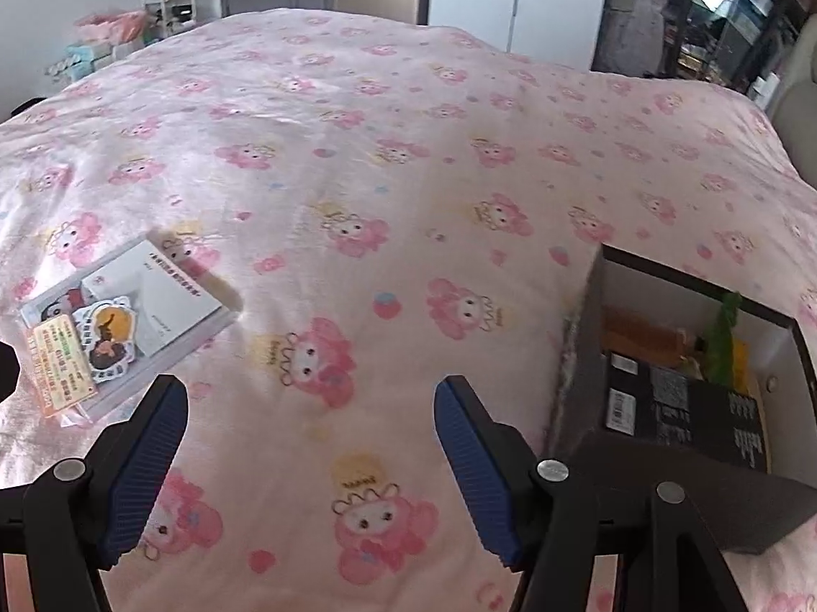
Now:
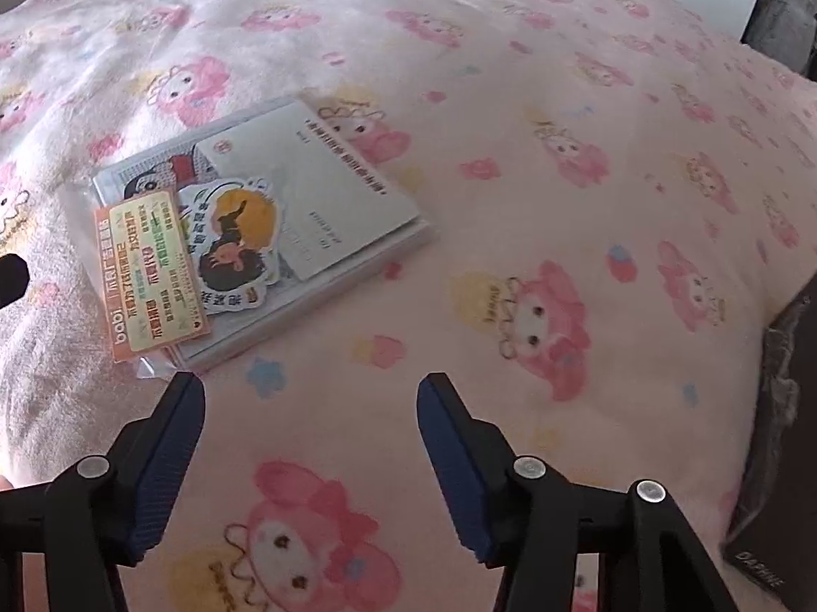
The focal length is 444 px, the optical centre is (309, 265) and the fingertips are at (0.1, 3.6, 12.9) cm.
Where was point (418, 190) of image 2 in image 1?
[224, 287]
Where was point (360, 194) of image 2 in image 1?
[183, 299]
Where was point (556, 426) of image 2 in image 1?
[329, 424]
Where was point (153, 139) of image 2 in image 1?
[55, 280]
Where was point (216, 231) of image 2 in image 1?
[97, 335]
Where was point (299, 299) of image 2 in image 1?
[147, 368]
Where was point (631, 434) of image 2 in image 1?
[397, 423]
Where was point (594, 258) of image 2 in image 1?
[362, 306]
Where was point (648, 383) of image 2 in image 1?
[411, 385]
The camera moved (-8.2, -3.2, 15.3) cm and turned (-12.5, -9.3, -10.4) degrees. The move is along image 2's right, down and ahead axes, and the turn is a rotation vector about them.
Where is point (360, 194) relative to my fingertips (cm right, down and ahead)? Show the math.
In image 1: (183, 299)
Lens distortion: too large to triangulate
Depth ≈ 27.9 cm
Right of the camera = (x - centre x) × depth / focal length = (360 - 309) × 27.9 / 444 = 3.2 cm
Down from the camera = (y - centre y) × depth / focal length = (194 - 265) × 27.9 / 444 = -4.5 cm
From the fingertips = (right, down, depth) - fingertips = (3.2, -4.5, 27.9) - (0.1, 3.6, 12.9) = (3.1, -8.1, 15.0) cm
Would the fingertips close on that exact spot? no
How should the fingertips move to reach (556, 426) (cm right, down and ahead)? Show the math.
In image 1: (329, 424)
Lens distortion: too large to triangulate
Depth ≈ 20.5 cm
Right of the camera ≈ 13.6 cm
Down from the camera ≈ 8.9 cm
From the fingertips = (right, down, depth) - fingertips = (13.6, 8.9, 20.5) - (0.1, 3.6, 12.9) = (13.5, 5.3, 7.6) cm
Would the fingertips close on that exact spot? no
